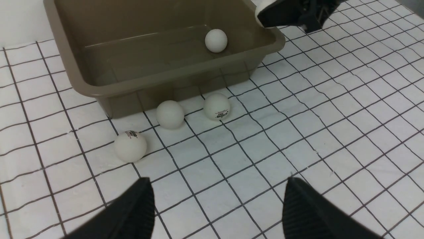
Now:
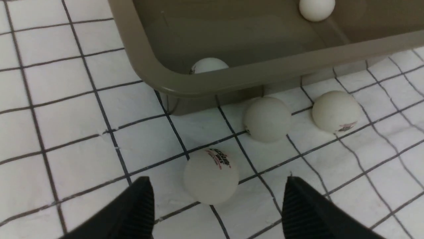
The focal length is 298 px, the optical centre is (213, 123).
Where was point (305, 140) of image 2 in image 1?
[200, 127]
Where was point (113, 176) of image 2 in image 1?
[75, 153]
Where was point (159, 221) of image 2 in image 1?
[100, 174]
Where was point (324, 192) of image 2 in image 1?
[207, 154]
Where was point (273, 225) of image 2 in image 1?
[170, 173]
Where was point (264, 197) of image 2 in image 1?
[167, 158]
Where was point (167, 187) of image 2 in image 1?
[107, 157]
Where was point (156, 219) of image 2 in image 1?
[98, 174]
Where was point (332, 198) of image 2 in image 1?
[212, 157]
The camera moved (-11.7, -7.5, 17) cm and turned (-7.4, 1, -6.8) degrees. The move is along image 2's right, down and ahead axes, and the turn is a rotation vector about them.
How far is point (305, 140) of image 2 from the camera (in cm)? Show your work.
Same point in image 1: (200, 127)
Lens distortion: small
With the camera's turn undone = (200, 127) rotated by (7.4, -1, 6.8) degrees = (197, 87)
Shift in x = 197 − 305 = -108 px
Pixels from centre = 197 − 213 = -16 px
Depth = (focal length × move right − pixels from centre × move ahead) ÷ shift = (298 × (-11.7) − (-16) × 17) ÷ (-108) = (-3486.6 − (-272)) ÷ (-108) = -3214.6 ÷ (-108) = 29.8 cm
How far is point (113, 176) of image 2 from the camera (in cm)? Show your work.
Same point in image 1: (75, 153)
Lens distortion: small
With the camera's turn undone = (75, 153) rotated by (7.4, -1, 6.8) degrees = (68, 98)
Shift in y = 98 − 176 = -78 px
Pixels from centre = 98 − 123 = -25 px
Depth = (focal length × move down − pixels from centre × move ahead) ÷ shift = (298 × (-7.5) − (-25) × 17) ÷ (-78) = (-2235 − (-425)) ÷ (-78) = -1810 ÷ (-78) = 23.2 cm
